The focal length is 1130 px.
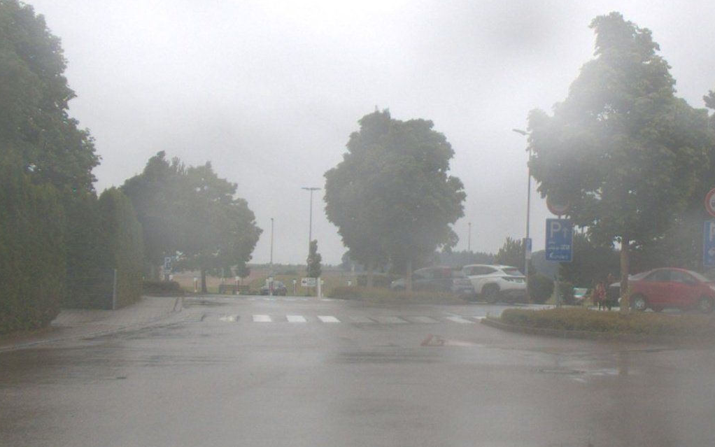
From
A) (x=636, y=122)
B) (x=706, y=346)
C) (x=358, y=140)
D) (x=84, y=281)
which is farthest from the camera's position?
(x=358, y=140)

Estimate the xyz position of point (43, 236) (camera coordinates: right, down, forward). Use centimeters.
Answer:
(-598, 24, 2236)

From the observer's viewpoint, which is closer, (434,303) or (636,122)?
(636,122)

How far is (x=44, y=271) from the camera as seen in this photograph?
22.2 meters

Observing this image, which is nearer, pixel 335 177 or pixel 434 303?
pixel 434 303

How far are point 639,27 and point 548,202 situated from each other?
4175 millimetres

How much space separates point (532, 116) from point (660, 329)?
546cm

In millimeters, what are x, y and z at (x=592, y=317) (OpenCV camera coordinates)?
(4830, 1851, 22832)

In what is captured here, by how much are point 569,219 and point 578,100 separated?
2613 millimetres

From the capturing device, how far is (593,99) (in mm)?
23577

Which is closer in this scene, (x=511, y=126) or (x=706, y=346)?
(x=706, y=346)

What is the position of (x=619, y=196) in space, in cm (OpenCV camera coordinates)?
(589, -58, 2501)

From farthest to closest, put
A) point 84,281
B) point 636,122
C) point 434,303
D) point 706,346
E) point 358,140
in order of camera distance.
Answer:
point 358,140 → point 434,303 → point 84,281 → point 636,122 → point 706,346

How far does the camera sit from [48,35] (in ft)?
148

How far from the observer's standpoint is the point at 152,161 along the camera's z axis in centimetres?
5994

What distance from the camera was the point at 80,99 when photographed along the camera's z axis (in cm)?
4581

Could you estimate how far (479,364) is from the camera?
16584 mm

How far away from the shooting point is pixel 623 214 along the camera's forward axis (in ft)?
75.6

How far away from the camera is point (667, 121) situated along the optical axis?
22514mm

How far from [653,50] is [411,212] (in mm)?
19855

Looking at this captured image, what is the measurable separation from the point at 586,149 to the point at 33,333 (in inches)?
444

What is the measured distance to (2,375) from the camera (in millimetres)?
20623

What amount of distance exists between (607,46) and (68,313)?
551 inches
